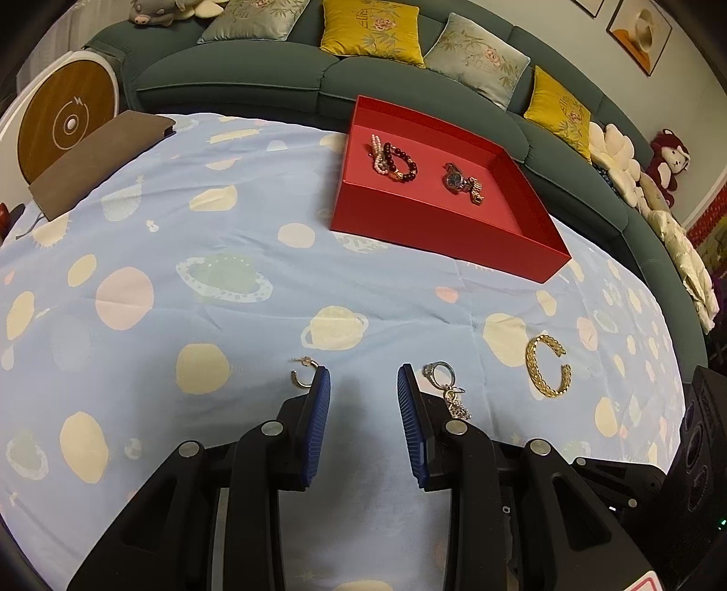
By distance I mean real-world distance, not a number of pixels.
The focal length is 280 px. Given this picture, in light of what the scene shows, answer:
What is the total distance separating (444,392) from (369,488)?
0.08m

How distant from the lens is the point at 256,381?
0.15m

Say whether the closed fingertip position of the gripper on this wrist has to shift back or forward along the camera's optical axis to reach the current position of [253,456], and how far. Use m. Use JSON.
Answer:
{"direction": "back", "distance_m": 0.066}

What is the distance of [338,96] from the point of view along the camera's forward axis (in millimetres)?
650

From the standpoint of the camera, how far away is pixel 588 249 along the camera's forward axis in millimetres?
379

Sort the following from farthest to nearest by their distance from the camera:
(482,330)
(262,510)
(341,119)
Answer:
(341,119)
(482,330)
(262,510)

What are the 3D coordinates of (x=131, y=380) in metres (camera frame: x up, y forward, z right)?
(-0.045, 0.123, -0.141)

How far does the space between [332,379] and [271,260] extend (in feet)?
0.31

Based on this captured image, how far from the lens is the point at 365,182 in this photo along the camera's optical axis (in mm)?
272

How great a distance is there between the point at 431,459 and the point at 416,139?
0.42 metres

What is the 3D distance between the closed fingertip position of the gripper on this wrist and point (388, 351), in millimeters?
55

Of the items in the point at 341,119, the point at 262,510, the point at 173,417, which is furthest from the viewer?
the point at 341,119

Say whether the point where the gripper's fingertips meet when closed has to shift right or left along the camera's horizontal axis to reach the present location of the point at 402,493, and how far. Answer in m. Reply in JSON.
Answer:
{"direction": "right", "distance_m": 0.022}

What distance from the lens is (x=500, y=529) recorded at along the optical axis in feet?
0.13

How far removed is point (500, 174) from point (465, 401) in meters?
0.35

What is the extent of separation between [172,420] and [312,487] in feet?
0.28

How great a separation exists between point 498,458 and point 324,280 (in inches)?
6.30

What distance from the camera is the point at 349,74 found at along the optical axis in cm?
62.6

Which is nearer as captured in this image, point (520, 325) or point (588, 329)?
point (520, 325)

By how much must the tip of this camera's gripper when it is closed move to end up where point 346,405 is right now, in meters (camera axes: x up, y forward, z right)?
(-0.024, 0.027, -0.011)

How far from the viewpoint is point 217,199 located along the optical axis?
20.9 centimetres

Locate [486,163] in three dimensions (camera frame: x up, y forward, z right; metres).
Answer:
(0.229, 0.385, 0.196)

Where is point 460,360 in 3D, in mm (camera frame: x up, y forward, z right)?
(-40, 194, 69)

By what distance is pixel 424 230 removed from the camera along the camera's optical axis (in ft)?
0.72

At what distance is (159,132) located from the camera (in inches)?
9.16

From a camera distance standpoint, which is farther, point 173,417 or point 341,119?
point 341,119
